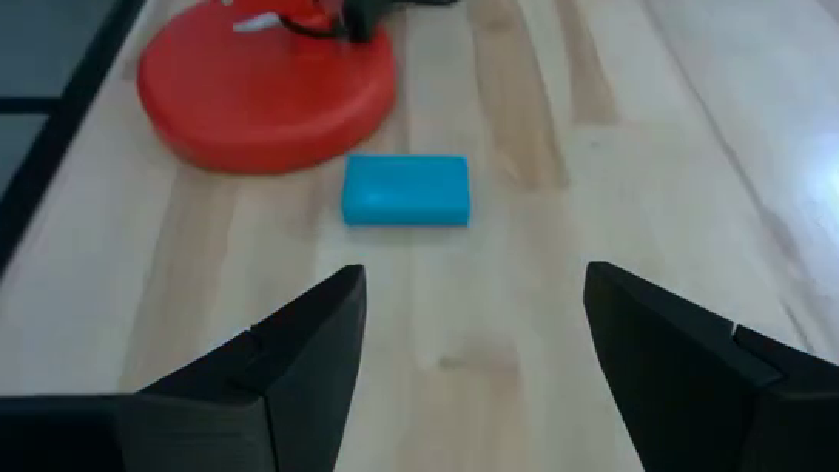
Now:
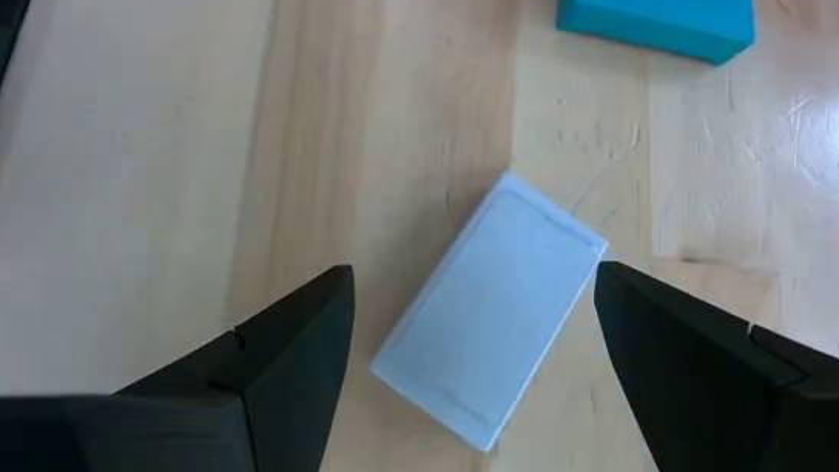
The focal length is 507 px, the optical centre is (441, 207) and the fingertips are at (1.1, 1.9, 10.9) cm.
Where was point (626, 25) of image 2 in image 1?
[385, 214]
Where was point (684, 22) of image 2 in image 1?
[419, 206]
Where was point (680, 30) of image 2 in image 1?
[419, 210]
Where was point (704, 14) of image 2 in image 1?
[434, 198]
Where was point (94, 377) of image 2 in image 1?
out of view
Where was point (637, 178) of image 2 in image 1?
[404, 311]
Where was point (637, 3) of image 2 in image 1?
[387, 201]
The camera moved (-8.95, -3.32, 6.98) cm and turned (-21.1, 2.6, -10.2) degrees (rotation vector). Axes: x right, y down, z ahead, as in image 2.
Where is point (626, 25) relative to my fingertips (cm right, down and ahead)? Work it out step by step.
In image 1: (385, 214)
Lens distortion: small
Corrected for the turn = (385, 214) rotated by (21.1, -2.6, 10.2) degrees = (374, 6)
Parallax in x = 374 - 626 = -252 px
Pixels from centre = 374 - 441 = -67 px
Depth = (focal length × move right - pixels from centre × move ahead) / parallax = (507 × (-8.95) - (-67) × 6.98) / (-252) = (-4537.65 - (-467.66)) / (-252) = -4069.99 / (-252) = 16.2 cm
Right of the camera = (x - centre x) × depth / focal length = (626 - 441) × 16.2 / 507 = 5.9 cm
Down from the camera = (y - centre y) × depth / focal length = (25 - 207) × 16.2 / 507 = -5.8 cm
Offset = (right, down, depth) - fingertips = (5.9, -5.8, 16.2) - (1.1, 1.9, 10.9) = (4.8, -7.7, 5.3) cm
If I closed now, would that point be between the fingertips? no
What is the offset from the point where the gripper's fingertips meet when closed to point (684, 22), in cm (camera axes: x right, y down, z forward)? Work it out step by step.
In image 1: (419, 206)
Lens distortion: small
Corrected for the turn = (419, 206) rotated by (21.1, -2.6, 10.2) degrees = (411, 4)
Parallax in x = 411 - 684 = -273 px
Pixels from centre = 411 - 441 = -30 px
Depth = (focal length × move right - pixels from centre × move ahead) / parallax = (507 × (-8.95) - (-30) × 6.98) / (-273) = (-4537.65 - (-209.4)) / (-273) = -4328.25 / (-273) = 15.9 cm
Right of the camera = (x - centre x) × depth / focal length = (684 - 441) × 15.9 / 507 = 7.6 cm
Down from the camera = (y - centre y) × depth / focal length = (22 - 207) × 15.9 / 507 = -5.8 cm
Offset = (right, down, depth) - fingertips = (7.6, -5.8, 15.9) - (1.1, 1.9, 10.9) = (6.5, -7.7, 5.0) cm
If I closed now, would that point be between the fingertips? no
